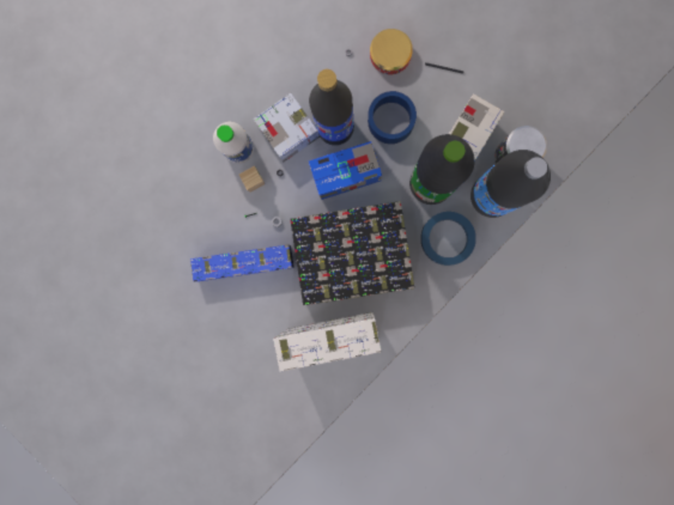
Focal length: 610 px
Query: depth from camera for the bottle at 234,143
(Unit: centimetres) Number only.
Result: 113.1
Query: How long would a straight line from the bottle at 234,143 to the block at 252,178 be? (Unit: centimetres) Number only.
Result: 9.5
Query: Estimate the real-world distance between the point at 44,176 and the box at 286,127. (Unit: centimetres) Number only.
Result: 52.2
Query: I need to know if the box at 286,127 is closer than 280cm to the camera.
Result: yes
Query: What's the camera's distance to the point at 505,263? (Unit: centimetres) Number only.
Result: 185.3
